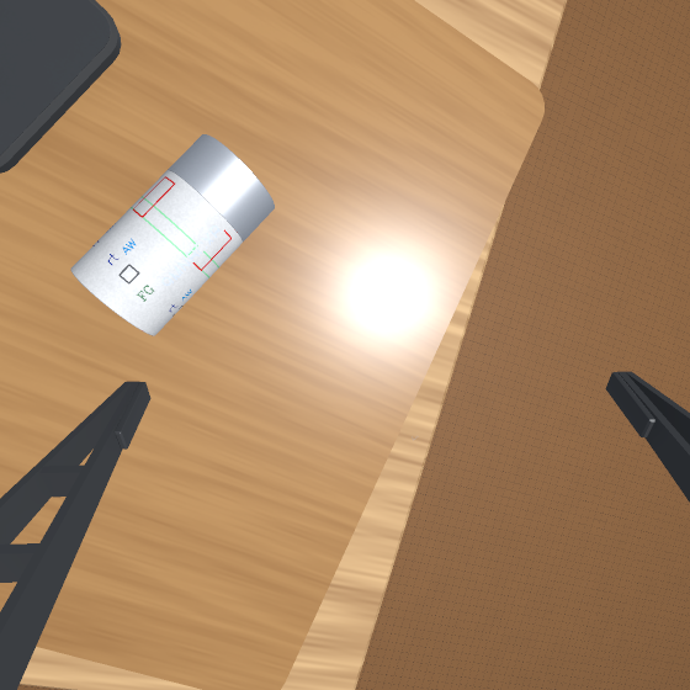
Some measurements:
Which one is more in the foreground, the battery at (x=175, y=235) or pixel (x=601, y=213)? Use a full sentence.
Between the battery at (x=175, y=235) and pixel (x=601, y=213), the one that comes first in depth is the battery at (x=175, y=235).
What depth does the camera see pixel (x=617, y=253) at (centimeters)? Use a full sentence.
Along the camera's viewing axis, pixel (x=617, y=253) is 128.5 centimeters out.
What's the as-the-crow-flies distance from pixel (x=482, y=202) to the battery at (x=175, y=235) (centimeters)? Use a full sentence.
Taking depth into account, pixel (x=482, y=202) and the battery at (x=175, y=235) are 12.8 centimeters apart.
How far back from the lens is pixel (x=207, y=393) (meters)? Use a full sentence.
The estimated depth of pixel (x=207, y=393) from the camera is 0.185 meters.
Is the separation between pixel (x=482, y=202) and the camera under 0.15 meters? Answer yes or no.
No.
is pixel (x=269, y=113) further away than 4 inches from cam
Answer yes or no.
Yes.
